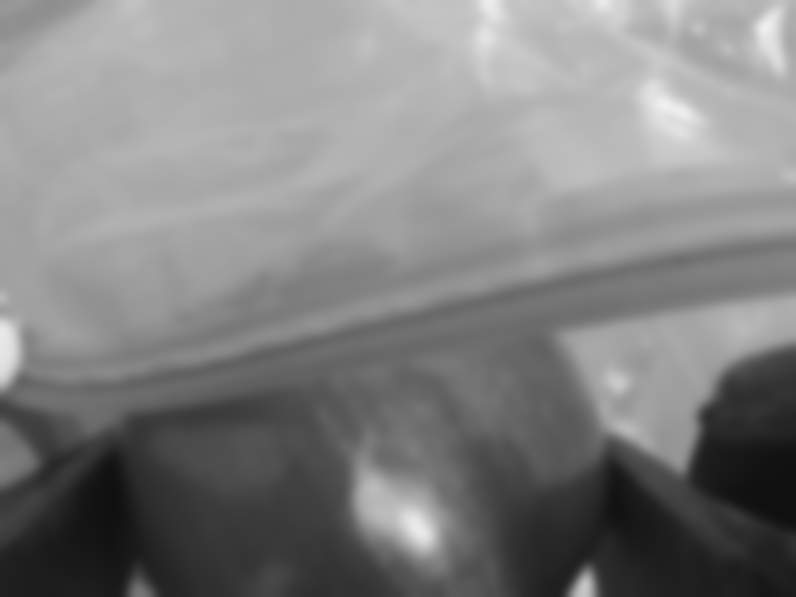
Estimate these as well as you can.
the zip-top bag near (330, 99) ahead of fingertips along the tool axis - 6.1 inches
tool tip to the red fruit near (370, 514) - 2.1 inches
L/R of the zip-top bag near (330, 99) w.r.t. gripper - Left
